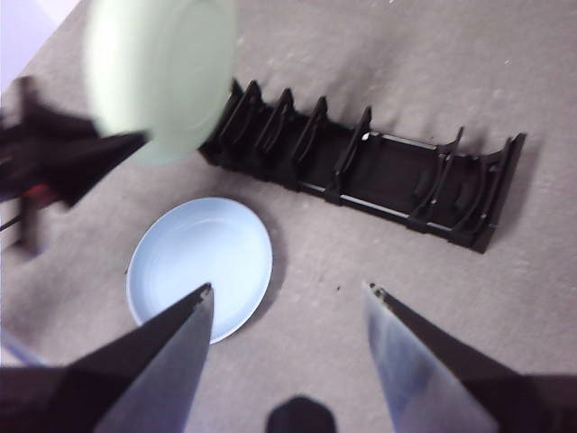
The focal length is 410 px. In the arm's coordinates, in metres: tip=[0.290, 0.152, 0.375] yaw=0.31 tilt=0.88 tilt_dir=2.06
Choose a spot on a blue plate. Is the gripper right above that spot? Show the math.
Blue plate: pixel (198, 266)
Where the gripper would land: (361, 391)
Error right in the image ≈ -0.206 m
Error up in the image ≈ 0.156 m
Image right, in the arm's axes = (cos(yaw), sin(yaw)) = (cos(0.31), sin(0.31)) = (0.952, 0.305)
Image up, in the arm's axes = (-sin(yaw), cos(yaw)) = (-0.305, 0.952)
Move = error right × image right + error up × image up = -0.206 × (0.952, 0.305) + 0.156 × (-0.305, 0.952) = (-0.244, 0.086) m
Target = tip + move = (0.290, 0.152) + (-0.244, 0.086) = (0.046, 0.238) m
Length of the move = √((-0.244)² + 0.086²) = 0.259 m
Lined up (within 0.02 m)? 0.259 ≥ 0.02, so no
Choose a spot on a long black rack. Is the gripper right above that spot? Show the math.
Long black rack: pixel (361, 171)
Where the gripper would land: (361, 391)
Error right in the image ≈ 0.021 m
Error up in the image ≈ 0.266 m
Image right, in the arm's axes = (cos(yaw), sin(yaw)) = (cos(0.31), sin(0.31)) = (0.952, 0.305)
Image up, in the arm's axes = (-sin(yaw), cos(yaw)) = (-0.305, 0.952)
Move = error right × image right + error up × image up = 0.021 × (0.952, 0.305) + 0.266 × (-0.305, 0.952) = (-0.061, 0.260) m
Target = tip + move = (0.290, 0.152) + (-0.061, 0.260) = (0.229, 0.412) m
Length of the move = √((-0.061)² + 0.260²) = 0.267 m
Lined up (within 0.02 m)? 0.267 ≥ 0.02, so no
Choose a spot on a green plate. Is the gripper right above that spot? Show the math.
Green plate: pixel (158, 77)
Where the gripper would land: (361, 391)
Error right in the image ≈ -0.148 m
Error up in the image ≈ 0.240 m
Image right, in the arm's axes = (cos(yaw), sin(yaw)) = (cos(0.31), sin(0.31)) = (0.952, 0.305)
Image up, in the arm's axes = (-sin(yaw), cos(yaw)) = (-0.305, 0.952)
Move = error right × image right + error up × image up = -0.148 × (0.952, 0.305) + 0.240 × (-0.305, 0.952) = (-0.214, 0.183) m
Target = tip + move = (0.290, 0.152) + (-0.214, 0.183) = (0.076, 0.335) m
Length of the move = √((-0.214)² + 0.183²) = 0.282 m
Lined up (within 0.02 m)? 0.282 ≥ 0.02, so no
